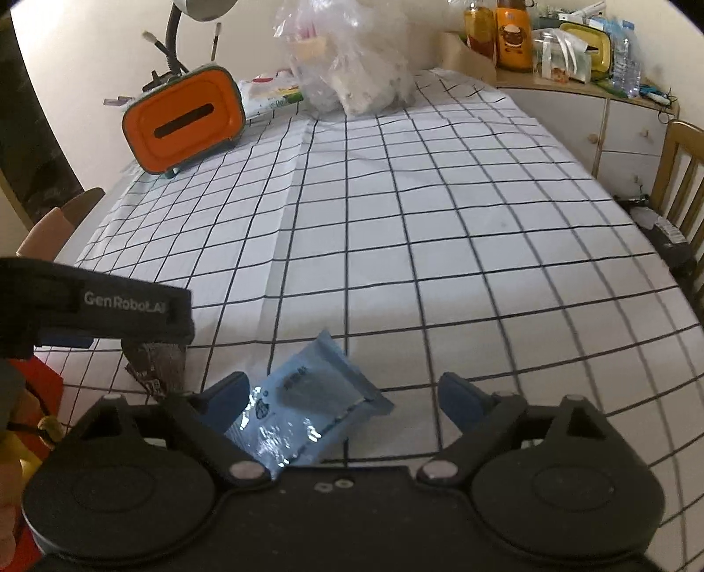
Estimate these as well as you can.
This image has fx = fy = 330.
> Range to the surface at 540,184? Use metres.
0.264 metres
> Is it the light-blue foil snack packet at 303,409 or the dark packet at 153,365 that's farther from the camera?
the dark packet
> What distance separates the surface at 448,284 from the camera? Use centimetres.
20.9 centimetres
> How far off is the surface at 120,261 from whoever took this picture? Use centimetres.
32.1 centimetres
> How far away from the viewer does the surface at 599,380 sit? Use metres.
0.141 metres
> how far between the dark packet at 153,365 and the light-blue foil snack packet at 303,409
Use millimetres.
101 millimetres
